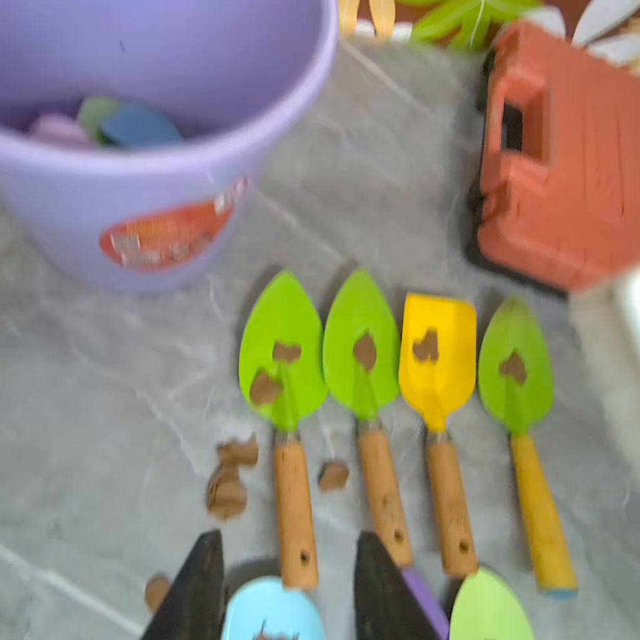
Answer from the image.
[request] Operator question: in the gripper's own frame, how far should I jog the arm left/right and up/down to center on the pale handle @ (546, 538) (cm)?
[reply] 18.2 cm right, 18.1 cm down.
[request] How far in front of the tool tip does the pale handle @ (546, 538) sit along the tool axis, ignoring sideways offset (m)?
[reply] Approx. 0.143 m.
